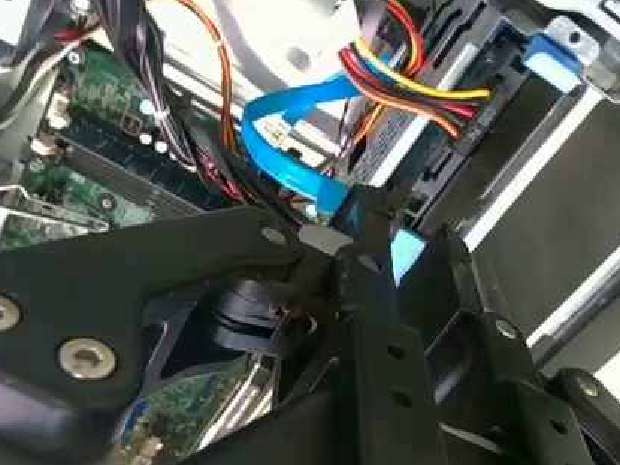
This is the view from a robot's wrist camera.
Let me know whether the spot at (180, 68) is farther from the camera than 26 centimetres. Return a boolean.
true
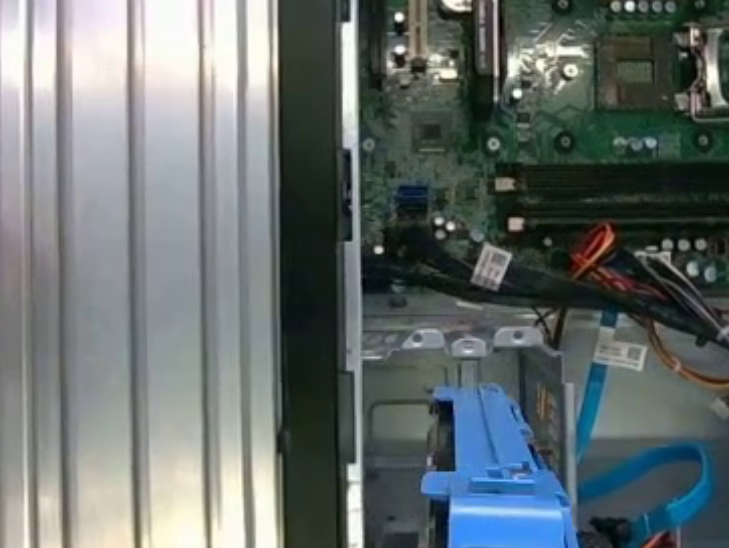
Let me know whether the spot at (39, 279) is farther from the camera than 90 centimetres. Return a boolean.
false
